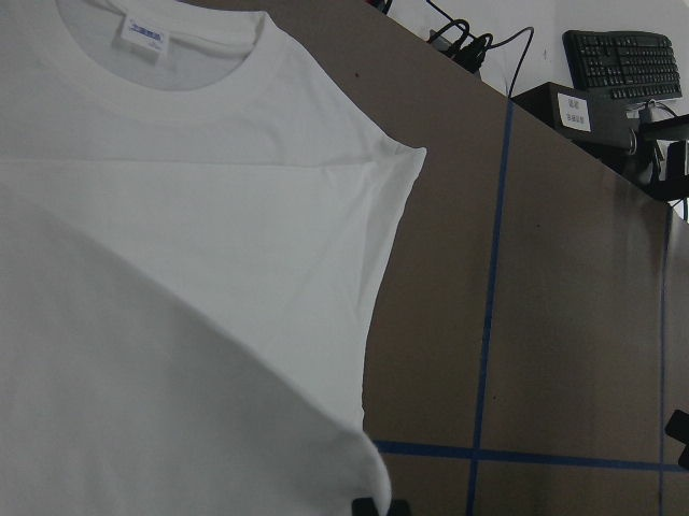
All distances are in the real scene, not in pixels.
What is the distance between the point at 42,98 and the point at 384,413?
347mm

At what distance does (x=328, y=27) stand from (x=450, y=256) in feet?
0.806

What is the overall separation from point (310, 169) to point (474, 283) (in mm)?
219

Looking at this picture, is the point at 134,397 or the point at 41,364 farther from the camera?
the point at 134,397

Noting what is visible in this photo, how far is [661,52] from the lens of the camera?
1083mm

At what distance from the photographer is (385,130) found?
18.76 inches

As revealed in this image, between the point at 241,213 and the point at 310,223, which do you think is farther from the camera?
the point at 310,223

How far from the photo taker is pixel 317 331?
0.402 m

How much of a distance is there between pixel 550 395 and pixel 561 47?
2.047 ft

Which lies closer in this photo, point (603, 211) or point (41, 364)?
point (41, 364)

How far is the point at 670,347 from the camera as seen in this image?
775 millimetres

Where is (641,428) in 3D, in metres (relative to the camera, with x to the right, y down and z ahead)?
(0.412, 0.233, 0.694)

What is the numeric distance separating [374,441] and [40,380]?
257 millimetres

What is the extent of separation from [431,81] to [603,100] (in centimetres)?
44.8

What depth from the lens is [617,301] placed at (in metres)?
0.694

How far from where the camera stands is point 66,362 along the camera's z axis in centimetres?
29.9

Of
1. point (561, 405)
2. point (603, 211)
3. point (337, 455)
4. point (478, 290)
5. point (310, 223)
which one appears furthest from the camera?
point (603, 211)

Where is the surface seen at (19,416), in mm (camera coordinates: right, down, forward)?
(-184, 88, 283)

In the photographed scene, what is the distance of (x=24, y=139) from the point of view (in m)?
0.301

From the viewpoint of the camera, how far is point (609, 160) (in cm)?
83.5

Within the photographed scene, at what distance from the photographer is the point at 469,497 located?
48.5 cm

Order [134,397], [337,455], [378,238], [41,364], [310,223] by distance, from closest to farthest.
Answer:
[337,455] < [41,364] < [134,397] < [310,223] < [378,238]

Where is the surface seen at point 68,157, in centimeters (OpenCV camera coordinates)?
(-17.4, -6.5, 31.4)
